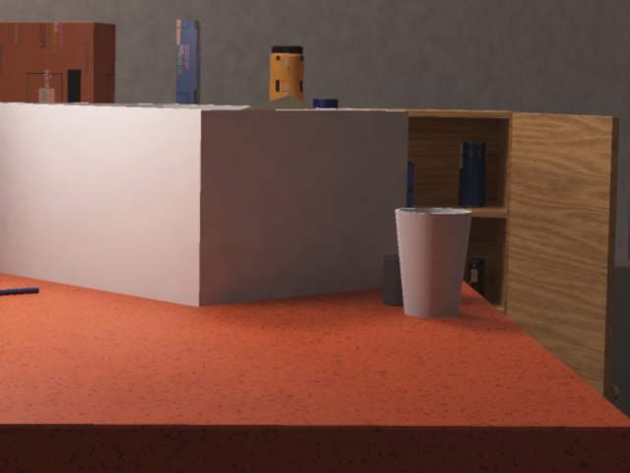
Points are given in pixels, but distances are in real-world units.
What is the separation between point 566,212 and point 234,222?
1536mm

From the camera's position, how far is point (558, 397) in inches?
38.83

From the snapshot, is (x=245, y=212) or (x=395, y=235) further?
(x=395, y=235)

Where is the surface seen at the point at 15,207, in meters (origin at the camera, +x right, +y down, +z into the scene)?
(-0.298, -0.029, 1.569)

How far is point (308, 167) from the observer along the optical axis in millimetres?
1445

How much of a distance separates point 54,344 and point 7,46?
2.897ft

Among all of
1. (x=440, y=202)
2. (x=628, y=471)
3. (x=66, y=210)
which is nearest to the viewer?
(x=628, y=471)

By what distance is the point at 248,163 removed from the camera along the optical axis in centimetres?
139.4

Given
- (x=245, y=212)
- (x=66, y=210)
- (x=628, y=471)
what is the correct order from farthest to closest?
(x=66, y=210)
(x=245, y=212)
(x=628, y=471)

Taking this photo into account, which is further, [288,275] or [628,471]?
[288,275]

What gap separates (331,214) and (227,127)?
0.15 m

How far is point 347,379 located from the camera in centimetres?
103.5

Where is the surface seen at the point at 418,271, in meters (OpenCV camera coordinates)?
(0.087, 0.029, 1.323)

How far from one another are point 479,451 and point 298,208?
1.879 feet

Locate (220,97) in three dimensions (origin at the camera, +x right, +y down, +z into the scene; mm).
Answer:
(-316, -468, 5312)

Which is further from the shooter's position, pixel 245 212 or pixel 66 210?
pixel 66 210

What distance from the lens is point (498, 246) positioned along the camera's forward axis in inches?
128.52

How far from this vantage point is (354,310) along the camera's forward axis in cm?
136.0

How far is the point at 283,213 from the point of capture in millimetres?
1428

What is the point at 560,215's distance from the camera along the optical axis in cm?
285.3

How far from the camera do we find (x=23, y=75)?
6.415 feet

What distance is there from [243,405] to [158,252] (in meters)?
0.48

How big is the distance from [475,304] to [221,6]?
398.8 cm
